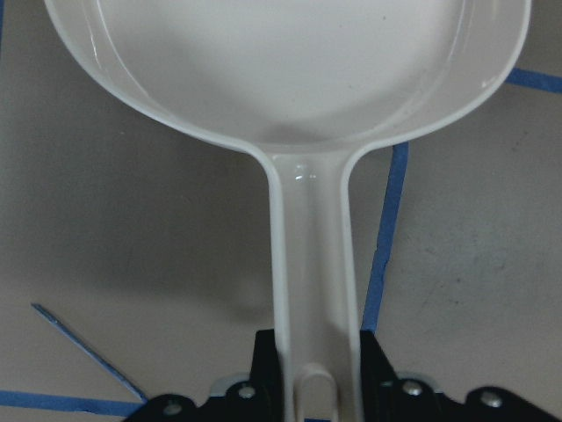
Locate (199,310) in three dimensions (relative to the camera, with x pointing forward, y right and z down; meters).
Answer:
(0.249, -0.051, 0.060)

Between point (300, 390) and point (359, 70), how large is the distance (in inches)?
6.45

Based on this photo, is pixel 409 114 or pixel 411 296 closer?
pixel 409 114

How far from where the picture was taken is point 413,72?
218 millimetres

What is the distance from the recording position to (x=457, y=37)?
21.2 cm

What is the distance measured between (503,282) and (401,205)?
0.088 m

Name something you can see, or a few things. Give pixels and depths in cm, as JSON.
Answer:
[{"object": "dustpan handle", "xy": [312, 281], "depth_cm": 14.9}]

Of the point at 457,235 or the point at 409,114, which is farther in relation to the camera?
the point at 457,235

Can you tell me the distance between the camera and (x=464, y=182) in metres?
0.256

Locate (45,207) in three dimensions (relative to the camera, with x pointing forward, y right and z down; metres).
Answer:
(0.233, -0.136, -0.003)

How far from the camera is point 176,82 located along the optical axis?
0.678 ft

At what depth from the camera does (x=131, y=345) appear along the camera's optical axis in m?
0.247

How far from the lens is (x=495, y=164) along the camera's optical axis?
0.841ft

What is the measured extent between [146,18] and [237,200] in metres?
0.106

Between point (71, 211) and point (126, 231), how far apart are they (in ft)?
0.108

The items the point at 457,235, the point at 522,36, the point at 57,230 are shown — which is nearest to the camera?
the point at 522,36

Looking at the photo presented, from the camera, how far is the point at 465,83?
195 millimetres

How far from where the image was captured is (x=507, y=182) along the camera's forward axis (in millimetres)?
258
